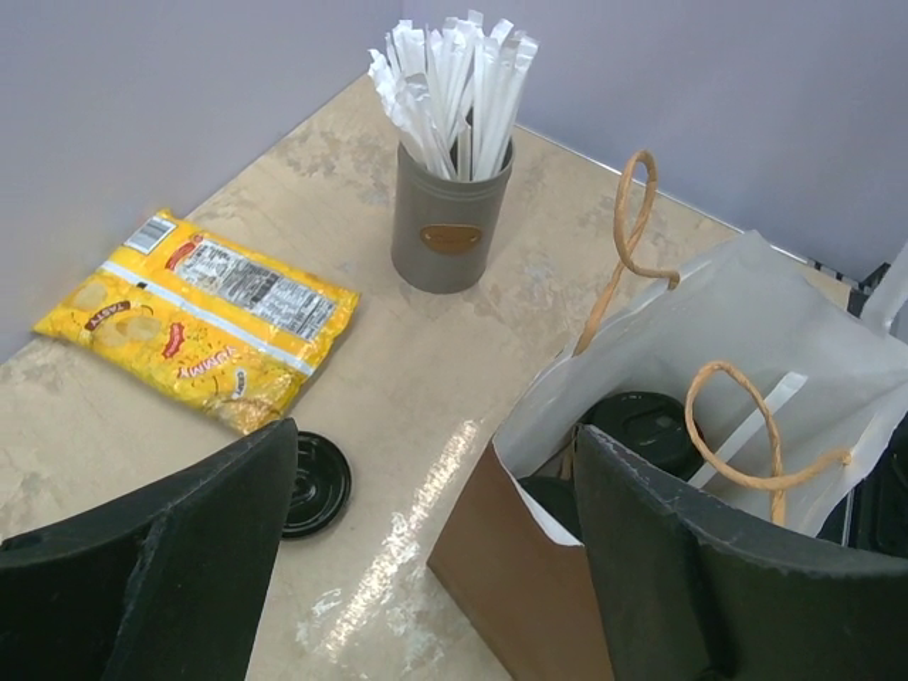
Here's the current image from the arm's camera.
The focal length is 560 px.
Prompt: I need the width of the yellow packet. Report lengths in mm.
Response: ~223mm.

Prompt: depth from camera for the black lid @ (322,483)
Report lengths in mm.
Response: ~454mm.

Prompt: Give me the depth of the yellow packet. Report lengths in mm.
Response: ~500mm.

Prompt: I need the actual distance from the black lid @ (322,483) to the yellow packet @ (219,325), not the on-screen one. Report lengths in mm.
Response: ~175mm.

